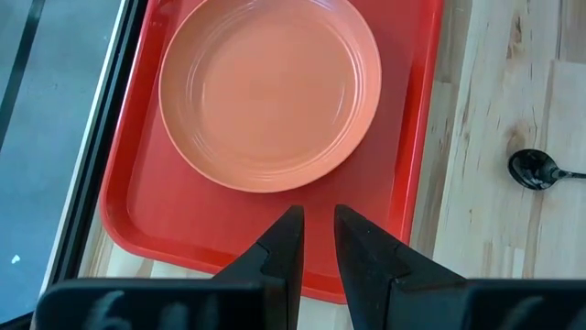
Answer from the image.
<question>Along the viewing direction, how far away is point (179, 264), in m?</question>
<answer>0.330 m</answer>
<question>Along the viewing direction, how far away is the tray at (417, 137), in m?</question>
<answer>0.313 m</answer>
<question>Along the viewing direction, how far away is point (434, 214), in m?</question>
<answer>0.321 m</answer>
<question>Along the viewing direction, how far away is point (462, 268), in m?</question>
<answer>0.311 m</answer>
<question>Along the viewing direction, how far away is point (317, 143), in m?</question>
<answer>0.336 m</answer>
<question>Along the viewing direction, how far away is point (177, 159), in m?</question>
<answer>0.366 m</answer>
